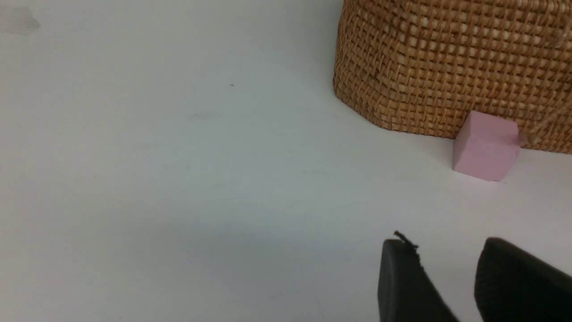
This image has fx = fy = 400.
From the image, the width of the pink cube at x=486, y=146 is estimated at 4cm.
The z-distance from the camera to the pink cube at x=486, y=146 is 28cm.
